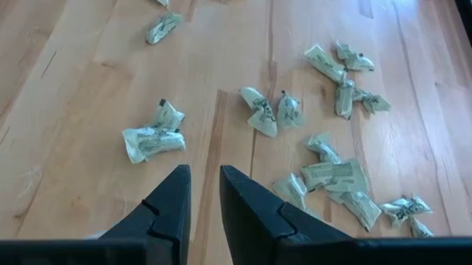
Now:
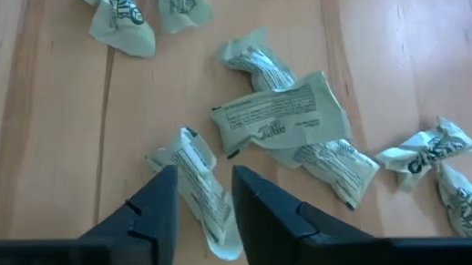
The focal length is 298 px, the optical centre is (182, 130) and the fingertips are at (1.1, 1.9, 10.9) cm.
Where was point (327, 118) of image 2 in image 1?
[358, 180]
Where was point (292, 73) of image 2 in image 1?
[340, 156]
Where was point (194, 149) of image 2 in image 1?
[297, 183]
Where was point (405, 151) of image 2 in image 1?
[394, 206]
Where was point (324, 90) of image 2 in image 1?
[357, 167]
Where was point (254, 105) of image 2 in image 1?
[323, 168]
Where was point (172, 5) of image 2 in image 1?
[286, 115]
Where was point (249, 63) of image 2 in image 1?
[320, 148]
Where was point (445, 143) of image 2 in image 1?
[414, 206]
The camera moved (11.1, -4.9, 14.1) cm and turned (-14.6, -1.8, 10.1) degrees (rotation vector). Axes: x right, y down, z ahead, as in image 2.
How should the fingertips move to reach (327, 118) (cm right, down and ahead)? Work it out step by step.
Match in image 1: (358, 180)
Lens distortion: small
Corrected for the turn = (358, 180) rotated by (14.6, 1.8, -10.1) degrees = (371, 71)
Shift in y = 71 - 118 = -47 px
Pixels from centre = 71 - 130 = -59 px
Depth = (focal length * move down - pixels from centre * move ahead) / shift = (298 * (-4.9) - (-59) * 14.1) / (-47) = (-1460.2 - (-831.9)) / (-47) = -628.3 / (-47) = 13.4 cm
Right of the camera = (x - centre x) * depth / focal length = (327 - 182) * 13.4 / 298 = 6.5 cm
Down from the camera = (y - centre y) * depth / focal length = (118 - 130) * 13.4 / 298 = -0.5 cm
Offset = (right, down, depth) - fingertips = (6.5, -0.5, 13.4) - (1.1, 1.9, 10.9) = (5.4, -2.4, 2.5) cm
Is that point where the fingertips would close? no
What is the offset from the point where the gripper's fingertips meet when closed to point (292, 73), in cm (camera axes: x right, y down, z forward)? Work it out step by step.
Match in image 1: (340, 156)
Lens distortion: too large to triangulate
Estimated depth ≈ 14.9 cm
Right of the camera = (x - centre x) * depth / focal length = (292 - 182) * 14.9 / 298 = 5.5 cm
Down from the camera = (y - centre y) * depth / focal length = (73 - 130) * 14.9 / 298 = -2.9 cm
Offset = (right, down, depth) - fingertips = (5.5, -2.9, 14.9) - (1.1, 1.9, 10.9) = (4.4, -4.8, 4.0) cm
Is that point where the fingertips would close? no
